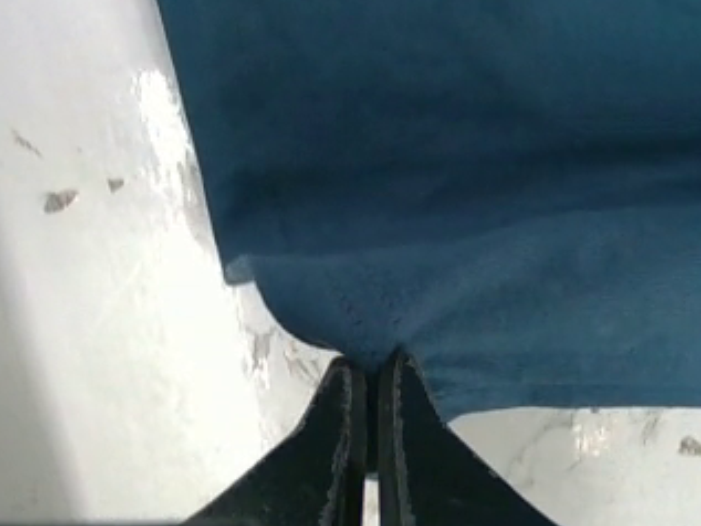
<question>Which is the far one, the point at (x=412, y=520) or the point at (x=142, y=277)?</question>
<answer>the point at (x=142, y=277)</answer>
<question>Can you tell how far the point at (x=668, y=323) is from the camera?</question>
<answer>around 25.1 centimetres</answer>
<question>i need the depth for the point at (x=195, y=478)</question>
<answer>around 25.9 centimetres</answer>
<question>Distance from the point at (x=195, y=478) to the point at (x=412, y=520)?</question>
<answer>around 19.3 centimetres</answer>
<question>At what distance from the camera does the point at (x=405, y=405) appear?</question>
<answer>around 11.4 centimetres</answer>
<question>Which of the point at (x=293, y=51) and the point at (x=635, y=498) is at the front, depth-wise?</question>
<answer>the point at (x=293, y=51)</answer>
<question>If you stretched a string from the point at (x=142, y=277) straight to the point at (x=668, y=323), how long would it be?</question>
<answer>around 15.1 centimetres</answer>
